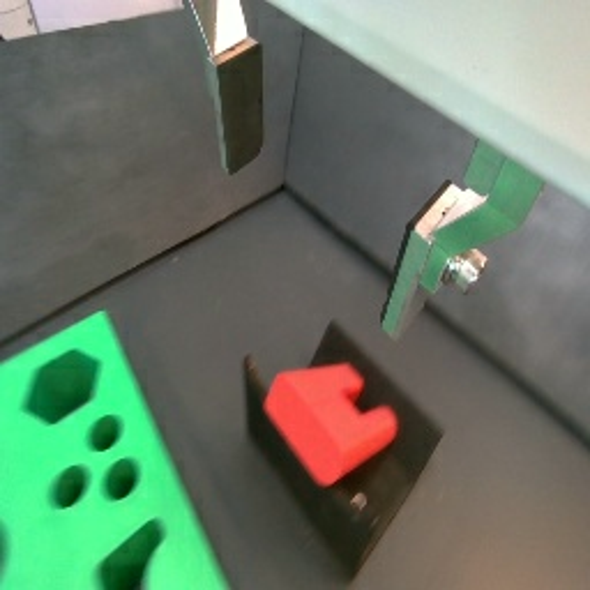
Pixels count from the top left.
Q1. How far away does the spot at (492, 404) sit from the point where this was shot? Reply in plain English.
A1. The spot at (492, 404) appears at a camera distance of 34.0 cm.

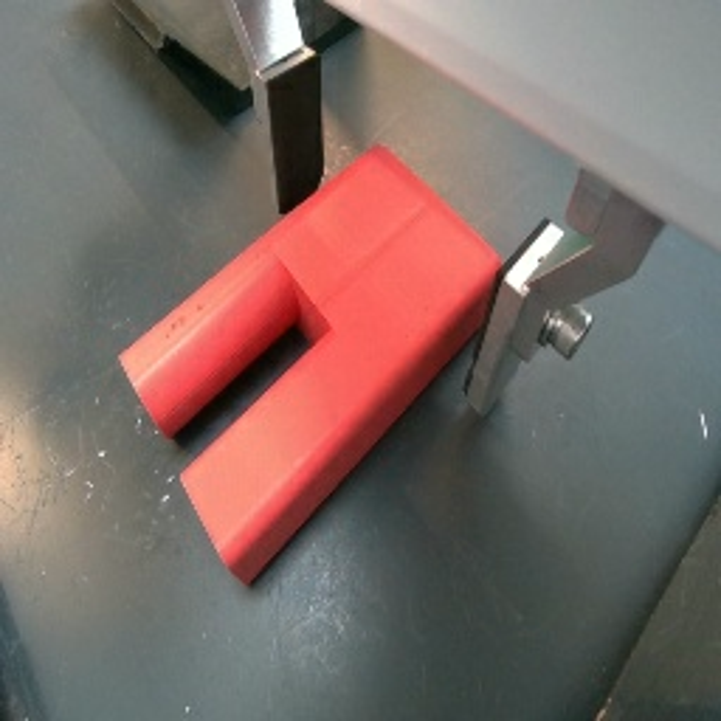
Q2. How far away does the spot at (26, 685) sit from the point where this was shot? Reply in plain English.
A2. The spot at (26, 685) appears at a camera distance of 11.3 cm.

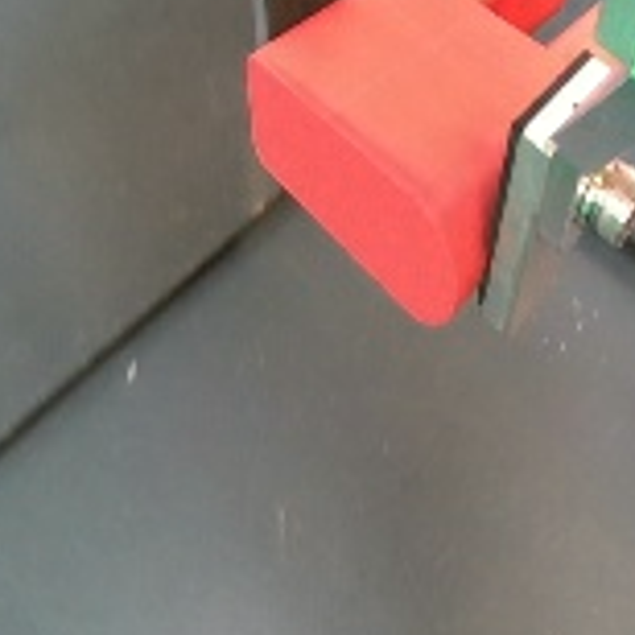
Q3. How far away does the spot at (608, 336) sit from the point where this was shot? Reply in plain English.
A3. The spot at (608, 336) appears at a camera distance of 26.6 cm.

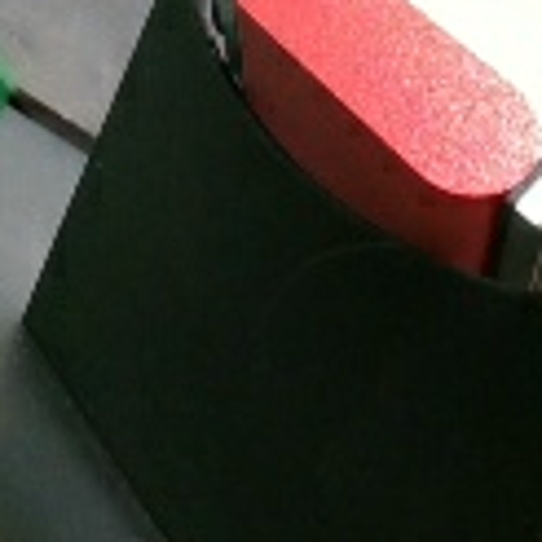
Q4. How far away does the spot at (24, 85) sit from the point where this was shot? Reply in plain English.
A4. The spot at (24, 85) appears at a camera distance of 37.2 cm.

